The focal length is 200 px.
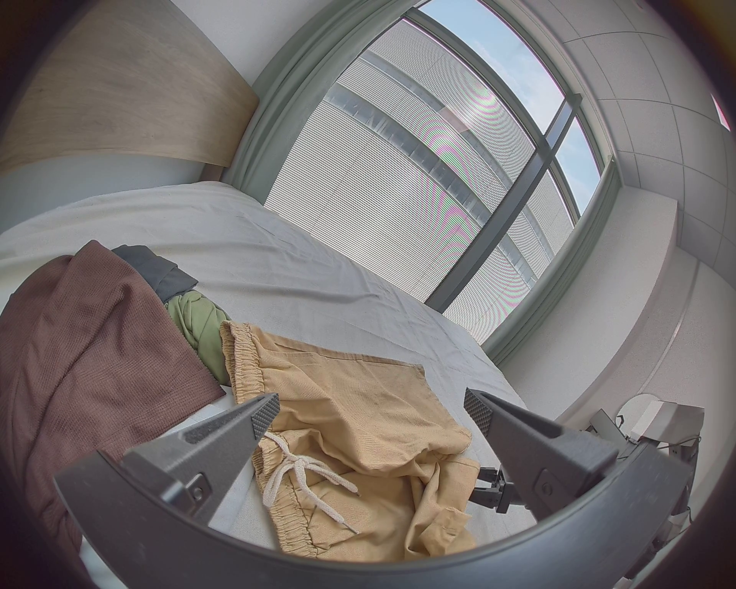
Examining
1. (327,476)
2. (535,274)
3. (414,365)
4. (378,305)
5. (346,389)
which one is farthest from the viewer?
(535,274)

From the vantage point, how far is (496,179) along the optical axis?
3.500 feet

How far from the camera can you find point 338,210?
102.9cm

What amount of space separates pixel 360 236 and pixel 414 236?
1.091 ft

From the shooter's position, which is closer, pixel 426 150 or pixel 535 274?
pixel 426 150

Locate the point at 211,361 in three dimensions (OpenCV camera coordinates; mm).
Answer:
(-172, 73, 177)

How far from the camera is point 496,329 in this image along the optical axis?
58.63 inches

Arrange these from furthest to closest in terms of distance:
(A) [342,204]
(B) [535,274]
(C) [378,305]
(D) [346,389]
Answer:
(B) [535,274] → (A) [342,204] → (C) [378,305] → (D) [346,389]

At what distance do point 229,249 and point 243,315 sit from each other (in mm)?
218

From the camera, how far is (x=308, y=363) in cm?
28.8

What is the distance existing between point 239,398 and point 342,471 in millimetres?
138

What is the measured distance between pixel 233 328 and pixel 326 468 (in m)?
0.185

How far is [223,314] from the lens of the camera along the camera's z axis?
22.9cm

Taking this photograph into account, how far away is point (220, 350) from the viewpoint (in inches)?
7.38

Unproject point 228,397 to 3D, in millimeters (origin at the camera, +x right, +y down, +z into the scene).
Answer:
(-147, 108, 168)

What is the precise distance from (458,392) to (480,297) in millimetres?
1064

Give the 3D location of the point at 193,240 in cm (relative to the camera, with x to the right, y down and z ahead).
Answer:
(-37.7, -11.9, 33.3)

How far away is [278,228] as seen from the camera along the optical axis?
742 mm

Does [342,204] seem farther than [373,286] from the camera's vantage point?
Yes

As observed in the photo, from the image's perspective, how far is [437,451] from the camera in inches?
9.20

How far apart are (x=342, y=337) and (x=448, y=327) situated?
928 mm

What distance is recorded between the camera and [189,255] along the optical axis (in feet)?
0.975

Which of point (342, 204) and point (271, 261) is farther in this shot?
point (342, 204)
